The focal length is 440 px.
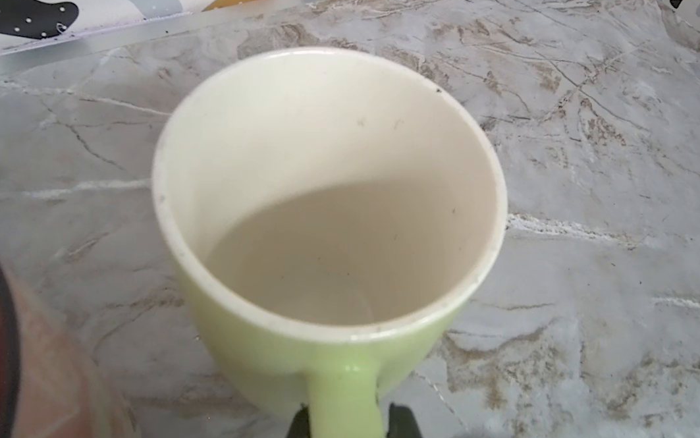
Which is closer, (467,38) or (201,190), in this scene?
(201,190)

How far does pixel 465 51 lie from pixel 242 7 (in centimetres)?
16.8

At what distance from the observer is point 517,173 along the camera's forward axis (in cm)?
27.3

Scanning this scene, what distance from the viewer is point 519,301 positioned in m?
0.229

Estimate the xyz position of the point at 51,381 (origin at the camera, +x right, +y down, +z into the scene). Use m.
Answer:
(-0.051, 0.026, 0.080)

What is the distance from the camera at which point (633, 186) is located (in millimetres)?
287

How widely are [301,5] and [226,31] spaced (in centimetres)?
6.1

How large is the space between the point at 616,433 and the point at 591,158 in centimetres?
16.1

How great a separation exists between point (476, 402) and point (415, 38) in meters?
0.234

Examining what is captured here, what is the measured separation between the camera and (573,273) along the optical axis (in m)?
0.244

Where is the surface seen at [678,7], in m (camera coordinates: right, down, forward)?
(0.371, -0.223, 0.475)

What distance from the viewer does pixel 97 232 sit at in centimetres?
20.4

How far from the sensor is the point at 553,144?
29.2 centimetres

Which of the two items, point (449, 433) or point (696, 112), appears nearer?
point (449, 433)

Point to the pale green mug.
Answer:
[331, 207]

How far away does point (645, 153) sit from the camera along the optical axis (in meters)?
0.307

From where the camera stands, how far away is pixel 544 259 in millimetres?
245

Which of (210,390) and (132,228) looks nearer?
(210,390)
